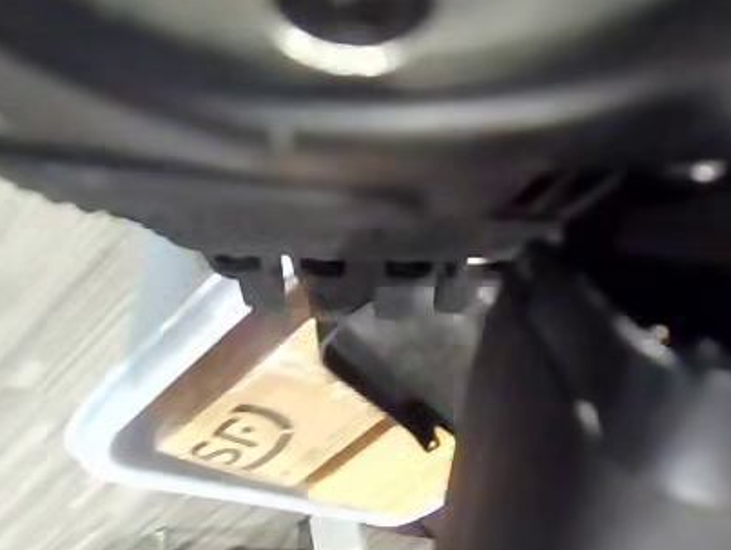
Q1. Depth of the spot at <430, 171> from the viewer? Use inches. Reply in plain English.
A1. Along the camera's viewing axis, the spot at <430, 171> is 2.2 in out.

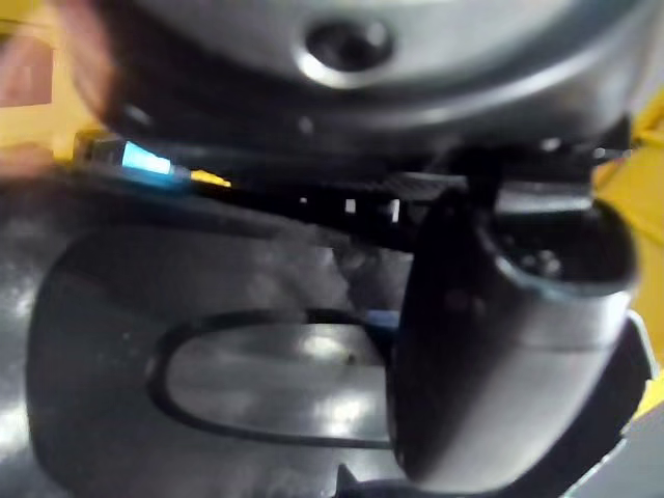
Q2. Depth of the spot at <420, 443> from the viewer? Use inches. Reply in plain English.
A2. Along the camera's viewing axis, the spot at <420, 443> is 2.9 in out.

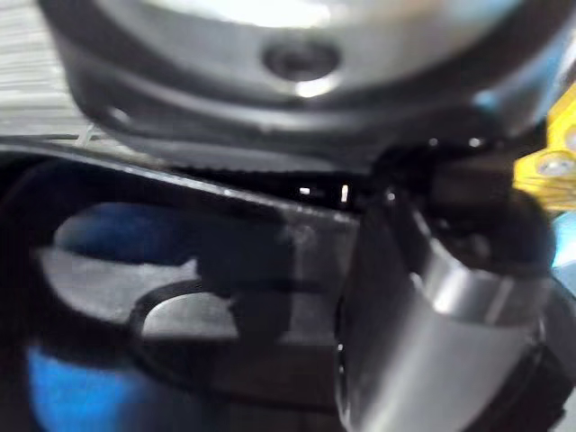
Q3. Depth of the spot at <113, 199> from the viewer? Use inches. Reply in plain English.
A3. Along the camera's viewing axis, the spot at <113, 199> is 3.1 in out.

